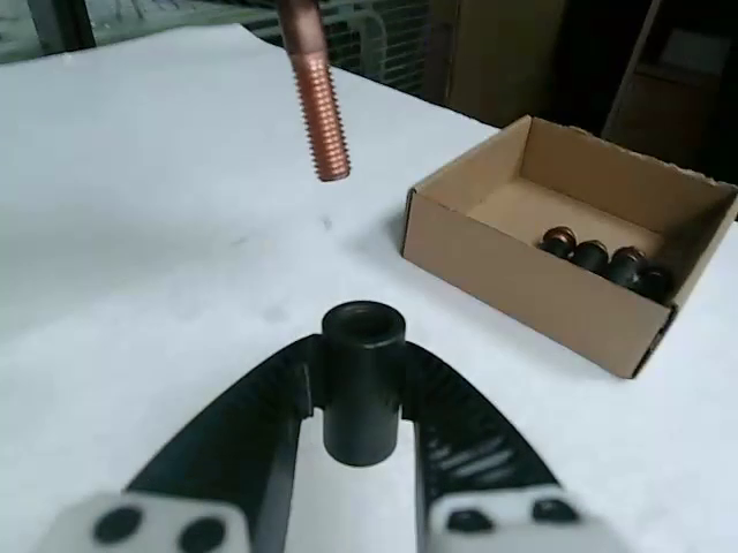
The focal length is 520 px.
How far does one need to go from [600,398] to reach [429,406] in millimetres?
187

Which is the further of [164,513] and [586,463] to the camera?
[586,463]

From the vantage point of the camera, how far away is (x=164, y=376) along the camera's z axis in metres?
0.25

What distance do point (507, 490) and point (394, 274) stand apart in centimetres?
24.7

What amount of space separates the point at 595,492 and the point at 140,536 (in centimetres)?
20.4

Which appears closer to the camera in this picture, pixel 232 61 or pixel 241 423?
pixel 241 423

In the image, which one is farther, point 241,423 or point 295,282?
point 295,282

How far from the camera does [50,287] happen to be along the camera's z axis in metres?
0.30

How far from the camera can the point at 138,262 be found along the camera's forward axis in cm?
32.0

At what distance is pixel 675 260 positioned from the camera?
356 mm

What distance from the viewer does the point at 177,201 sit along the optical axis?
375mm

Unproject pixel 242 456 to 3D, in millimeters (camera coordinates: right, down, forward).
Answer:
(-24, 31, 91)

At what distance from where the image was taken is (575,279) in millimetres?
267

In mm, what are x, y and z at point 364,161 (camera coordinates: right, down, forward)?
(-13, -99, 444)

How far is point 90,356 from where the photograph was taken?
25.9 cm

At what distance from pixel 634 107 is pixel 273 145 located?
908 millimetres

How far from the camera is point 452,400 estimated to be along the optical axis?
111 millimetres

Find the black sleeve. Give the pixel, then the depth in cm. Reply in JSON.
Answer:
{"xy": [362, 380], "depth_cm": 12.7}
